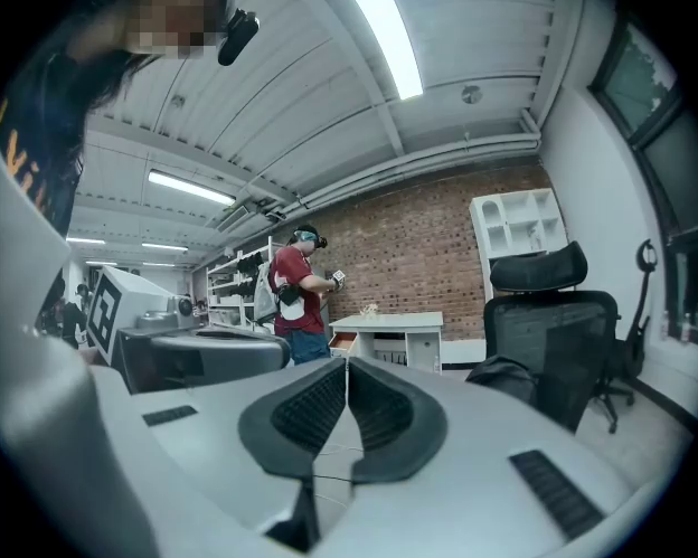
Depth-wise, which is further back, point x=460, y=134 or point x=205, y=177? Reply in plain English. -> Looks like point x=205, y=177.
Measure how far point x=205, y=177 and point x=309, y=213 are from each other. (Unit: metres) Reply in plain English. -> 1.72 m
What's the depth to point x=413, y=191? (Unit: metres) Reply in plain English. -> Roughly 1.95 m.
